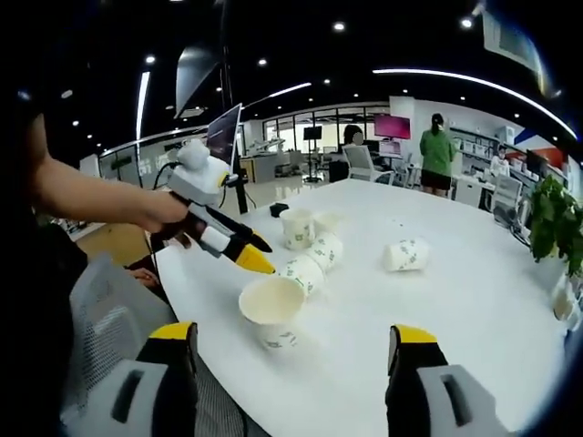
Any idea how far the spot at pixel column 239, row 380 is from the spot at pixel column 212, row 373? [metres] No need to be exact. 0.04 metres
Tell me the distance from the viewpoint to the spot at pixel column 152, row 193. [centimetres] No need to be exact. 20 centimetres
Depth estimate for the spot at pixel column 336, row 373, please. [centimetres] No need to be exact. 18 centimetres
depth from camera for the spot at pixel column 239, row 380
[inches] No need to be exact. 7 inches
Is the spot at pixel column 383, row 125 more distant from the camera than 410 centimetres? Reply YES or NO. NO
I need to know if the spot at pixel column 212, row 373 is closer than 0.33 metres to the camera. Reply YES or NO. YES
